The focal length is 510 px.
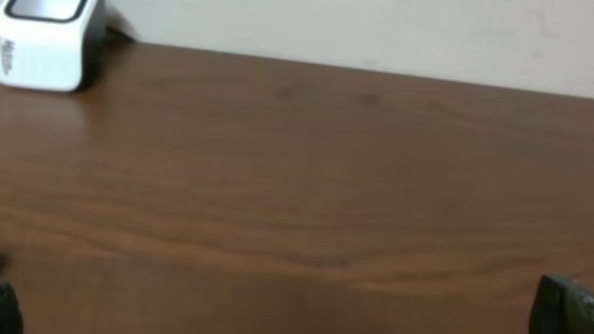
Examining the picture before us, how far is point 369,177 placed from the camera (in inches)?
16.82

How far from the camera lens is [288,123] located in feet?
1.585

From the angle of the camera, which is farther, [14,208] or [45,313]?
[14,208]

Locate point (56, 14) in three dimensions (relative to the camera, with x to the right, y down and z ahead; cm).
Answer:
(-23.2, -14.7, 46.6)

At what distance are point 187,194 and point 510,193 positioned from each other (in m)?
0.269

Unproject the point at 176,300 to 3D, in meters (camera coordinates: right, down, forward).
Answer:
(-0.071, 0.078, 0.296)

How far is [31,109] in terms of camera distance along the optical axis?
44.3cm

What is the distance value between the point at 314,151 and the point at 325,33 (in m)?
0.199

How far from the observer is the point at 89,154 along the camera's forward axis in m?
0.400

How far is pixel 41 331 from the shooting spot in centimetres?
26.6

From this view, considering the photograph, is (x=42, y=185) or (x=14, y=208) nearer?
(x=14, y=208)

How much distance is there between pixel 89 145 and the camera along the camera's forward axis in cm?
41.0

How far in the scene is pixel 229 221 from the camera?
1.178 ft

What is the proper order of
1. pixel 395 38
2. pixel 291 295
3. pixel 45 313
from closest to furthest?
pixel 45 313
pixel 291 295
pixel 395 38

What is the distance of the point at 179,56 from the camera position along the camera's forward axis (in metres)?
0.576

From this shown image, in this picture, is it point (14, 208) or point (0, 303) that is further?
point (14, 208)

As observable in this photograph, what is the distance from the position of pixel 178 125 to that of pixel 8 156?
5.56 inches

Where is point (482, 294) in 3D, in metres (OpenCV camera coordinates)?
(0.119, 0.082, 0.337)

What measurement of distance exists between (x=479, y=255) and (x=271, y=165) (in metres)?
0.172

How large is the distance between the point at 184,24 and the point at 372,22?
220 mm

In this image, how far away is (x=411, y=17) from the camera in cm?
57.5

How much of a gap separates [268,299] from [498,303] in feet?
0.483

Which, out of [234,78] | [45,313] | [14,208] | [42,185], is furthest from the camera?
[234,78]
